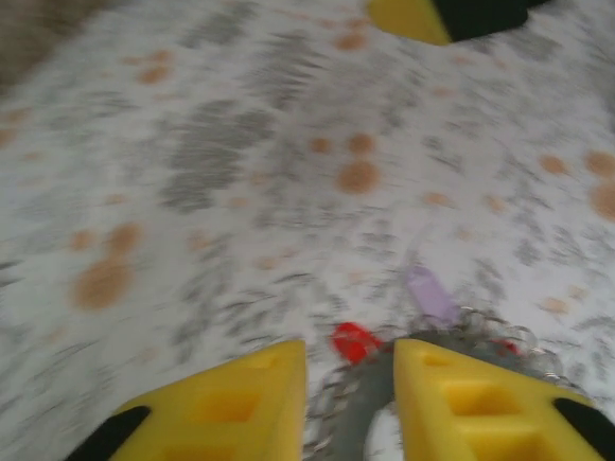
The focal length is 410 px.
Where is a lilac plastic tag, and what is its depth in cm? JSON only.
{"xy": [437, 304], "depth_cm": 27.9}
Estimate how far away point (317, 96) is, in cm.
43.3
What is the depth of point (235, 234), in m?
0.333
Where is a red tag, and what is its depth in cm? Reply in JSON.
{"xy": [352, 339], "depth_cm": 26.9}
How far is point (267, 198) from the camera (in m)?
0.352
